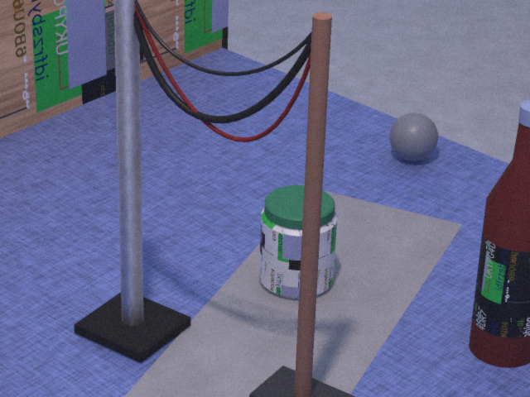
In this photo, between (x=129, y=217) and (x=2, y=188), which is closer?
(x=129, y=217)

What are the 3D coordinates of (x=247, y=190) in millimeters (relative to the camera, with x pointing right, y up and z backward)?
(-24, 10, -1930)

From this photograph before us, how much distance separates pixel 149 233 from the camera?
182.8cm

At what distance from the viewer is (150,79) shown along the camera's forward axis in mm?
2218

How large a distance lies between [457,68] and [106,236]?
2.703m

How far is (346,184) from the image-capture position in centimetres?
195.1

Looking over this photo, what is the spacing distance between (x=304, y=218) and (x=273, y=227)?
257mm

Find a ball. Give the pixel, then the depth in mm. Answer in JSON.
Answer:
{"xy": [413, 136], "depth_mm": 1973}

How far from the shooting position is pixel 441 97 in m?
4.196

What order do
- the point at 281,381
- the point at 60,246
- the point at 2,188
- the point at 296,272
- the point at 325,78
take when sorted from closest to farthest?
the point at 325,78 < the point at 281,381 < the point at 296,272 < the point at 60,246 < the point at 2,188

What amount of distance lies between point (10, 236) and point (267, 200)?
345 mm

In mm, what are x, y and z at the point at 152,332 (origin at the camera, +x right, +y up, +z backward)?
(-124, -148, -1617)

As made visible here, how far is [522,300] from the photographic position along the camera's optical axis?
61.42 inches

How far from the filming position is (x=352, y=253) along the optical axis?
5.907ft

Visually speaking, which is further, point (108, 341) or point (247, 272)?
point (247, 272)

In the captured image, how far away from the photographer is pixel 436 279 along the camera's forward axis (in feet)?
5.760

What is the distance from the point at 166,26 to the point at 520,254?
0.861 m

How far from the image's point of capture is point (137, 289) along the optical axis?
5.267 feet
